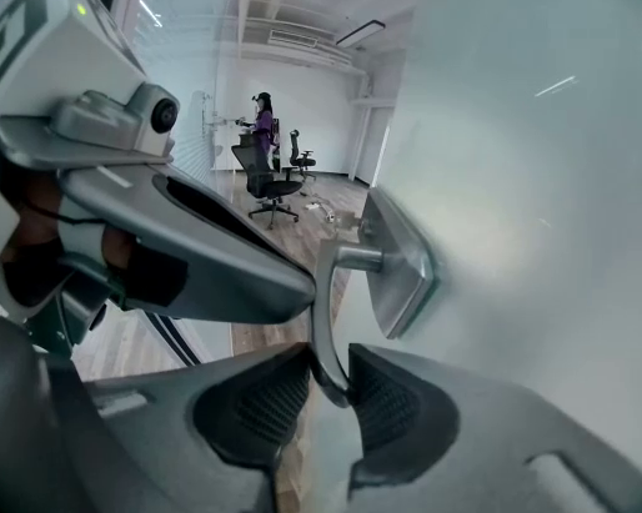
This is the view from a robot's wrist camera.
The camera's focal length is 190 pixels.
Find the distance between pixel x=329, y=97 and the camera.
11.7 ft
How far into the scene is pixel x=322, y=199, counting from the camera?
10.4 ft
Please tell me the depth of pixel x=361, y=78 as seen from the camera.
11.1 ft
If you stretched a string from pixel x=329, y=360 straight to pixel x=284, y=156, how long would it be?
15.2 ft
